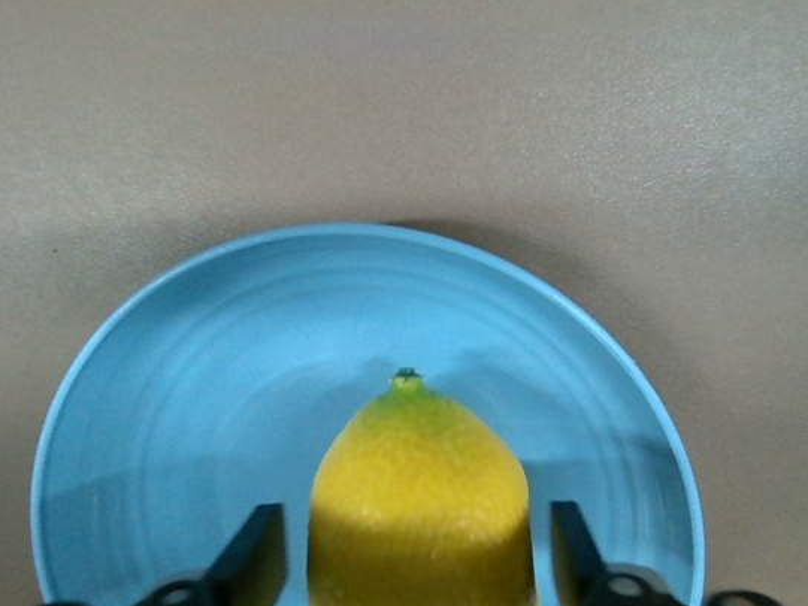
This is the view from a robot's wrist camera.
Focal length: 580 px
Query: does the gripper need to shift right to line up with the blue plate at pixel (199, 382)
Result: No.
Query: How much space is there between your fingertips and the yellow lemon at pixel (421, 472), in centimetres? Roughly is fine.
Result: ~4 centimeters.
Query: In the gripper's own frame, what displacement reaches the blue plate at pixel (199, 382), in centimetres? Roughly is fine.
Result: 7 centimeters to the left; 3 centimeters up; 3 centimeters forward.
